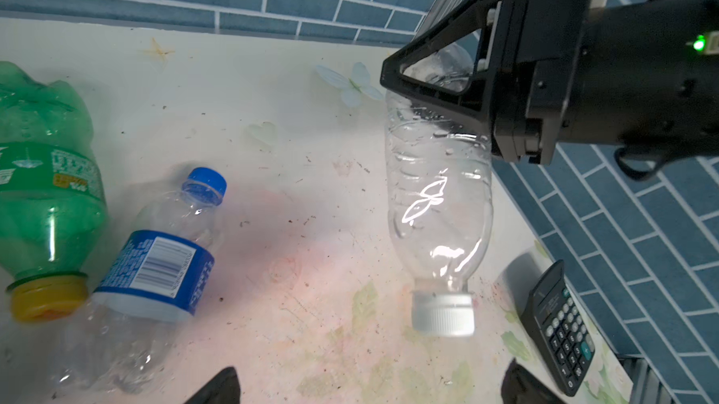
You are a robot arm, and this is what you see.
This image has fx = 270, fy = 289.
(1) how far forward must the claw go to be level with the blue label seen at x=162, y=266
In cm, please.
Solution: 9 cm.
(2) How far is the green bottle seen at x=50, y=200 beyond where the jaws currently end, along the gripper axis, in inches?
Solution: 4 in.
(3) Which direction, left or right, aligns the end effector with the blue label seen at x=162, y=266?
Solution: Left.
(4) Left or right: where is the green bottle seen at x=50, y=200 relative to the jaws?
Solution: Left.
